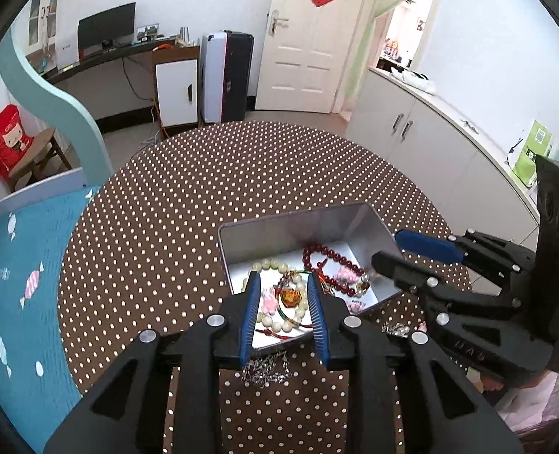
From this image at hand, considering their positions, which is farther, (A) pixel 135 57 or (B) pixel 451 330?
(A) pixel 135 57

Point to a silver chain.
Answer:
(266,367)

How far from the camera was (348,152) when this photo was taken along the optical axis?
0.389 m

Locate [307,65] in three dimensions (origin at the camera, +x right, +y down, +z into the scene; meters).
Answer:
(0.254, -1.504, 1.703)

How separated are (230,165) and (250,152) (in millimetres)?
48

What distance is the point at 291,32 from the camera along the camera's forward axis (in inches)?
54.97

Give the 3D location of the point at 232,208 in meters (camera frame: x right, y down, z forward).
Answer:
(-0.056, -0.023, 0.267)

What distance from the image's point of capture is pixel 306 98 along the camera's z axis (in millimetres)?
2007

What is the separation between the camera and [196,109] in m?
1.308

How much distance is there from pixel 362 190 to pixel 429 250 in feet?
0.631

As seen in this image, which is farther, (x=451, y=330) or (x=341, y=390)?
(x=341, y=390)

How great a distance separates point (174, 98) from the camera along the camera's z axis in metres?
1.174

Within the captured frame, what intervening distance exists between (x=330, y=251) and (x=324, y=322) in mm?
163

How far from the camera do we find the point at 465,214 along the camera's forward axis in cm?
68.9

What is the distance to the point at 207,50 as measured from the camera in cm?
109.2

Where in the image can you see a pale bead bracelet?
(274, 266)

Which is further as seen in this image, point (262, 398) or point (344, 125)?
point (344, 125)

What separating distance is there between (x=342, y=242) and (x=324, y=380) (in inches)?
6.01

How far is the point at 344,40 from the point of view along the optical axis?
1521 mm
